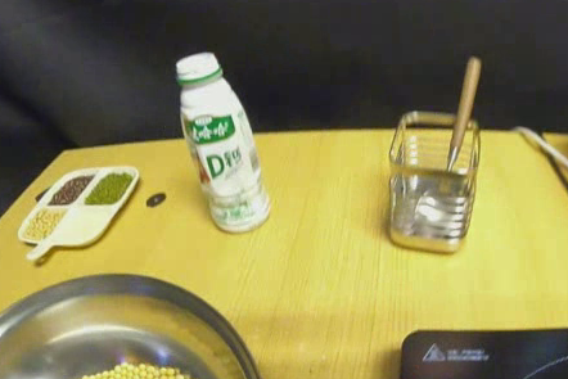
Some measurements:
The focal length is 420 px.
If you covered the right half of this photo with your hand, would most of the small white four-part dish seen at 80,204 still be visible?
Yes.

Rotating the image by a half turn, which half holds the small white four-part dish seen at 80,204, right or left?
Right.

